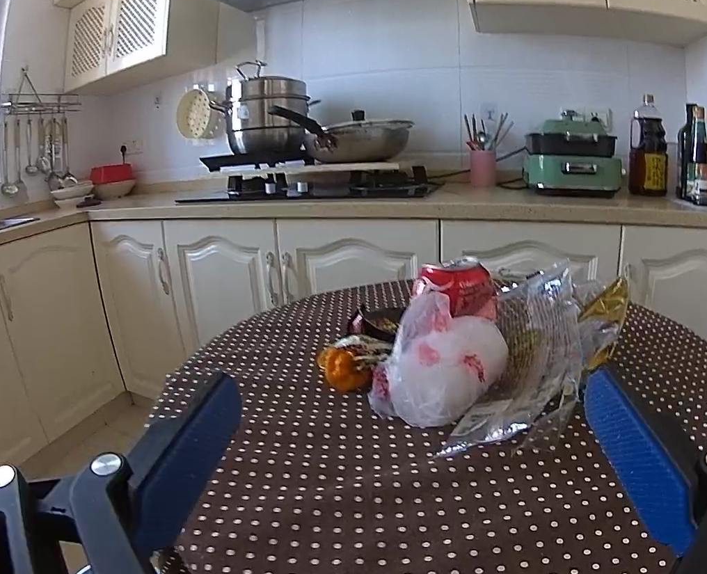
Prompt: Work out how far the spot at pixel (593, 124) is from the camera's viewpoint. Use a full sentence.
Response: Looking through the camera, the spot at pixel (593, 124) is about 89.0 centimetres away.

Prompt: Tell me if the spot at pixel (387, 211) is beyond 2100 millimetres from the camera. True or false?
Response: false

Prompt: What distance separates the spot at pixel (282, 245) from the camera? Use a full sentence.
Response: From the lens, the spot at pixel (282, 245) is about 107.9 centimetres away.

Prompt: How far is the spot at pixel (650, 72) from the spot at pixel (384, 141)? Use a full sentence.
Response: The spot at pixel (384, 141) lies at a distance from the spot at pixel (650, 72) of about 97.1 centimetres.

